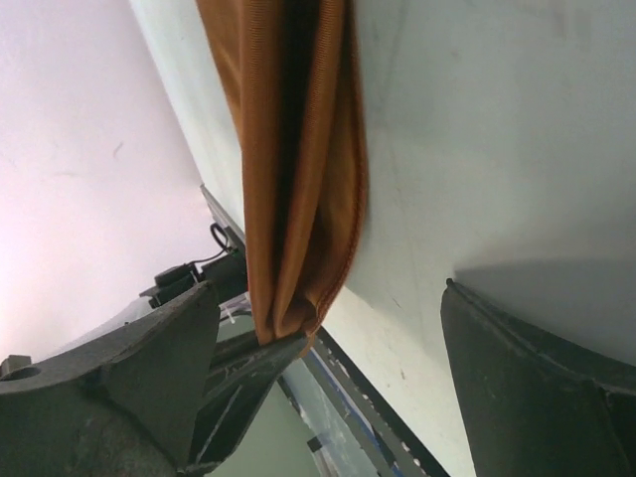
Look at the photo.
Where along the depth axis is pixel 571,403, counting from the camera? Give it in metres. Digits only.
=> 0.067
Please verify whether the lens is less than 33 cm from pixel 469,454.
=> Yes.
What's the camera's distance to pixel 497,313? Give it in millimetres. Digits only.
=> 109
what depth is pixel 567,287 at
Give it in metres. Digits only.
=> 0.099
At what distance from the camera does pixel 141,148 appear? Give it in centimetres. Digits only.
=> 80.8
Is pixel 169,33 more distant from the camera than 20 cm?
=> Yes.
